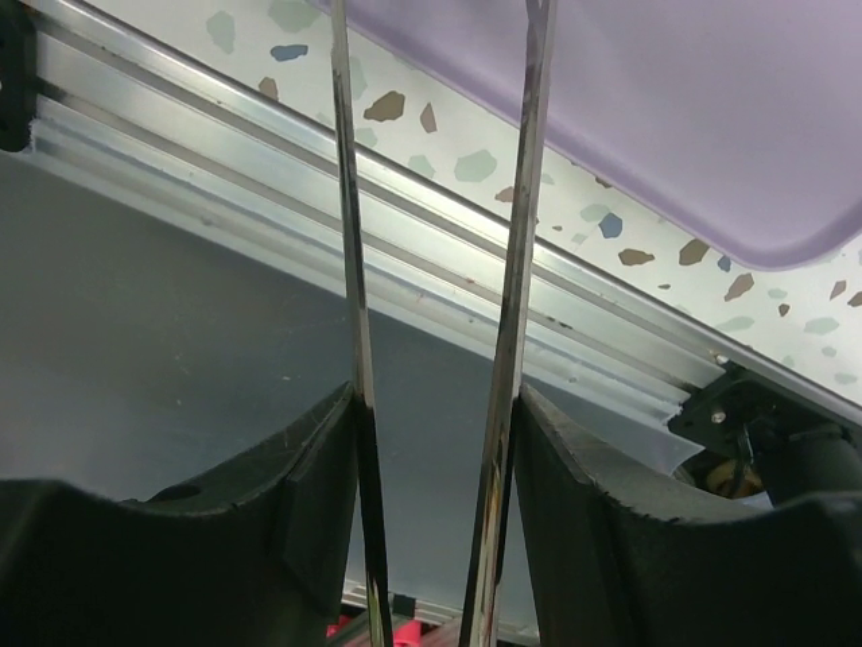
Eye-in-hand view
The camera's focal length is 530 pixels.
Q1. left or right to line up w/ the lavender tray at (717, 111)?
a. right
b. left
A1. a.

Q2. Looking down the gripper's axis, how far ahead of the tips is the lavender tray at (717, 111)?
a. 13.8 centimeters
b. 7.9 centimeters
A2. a.

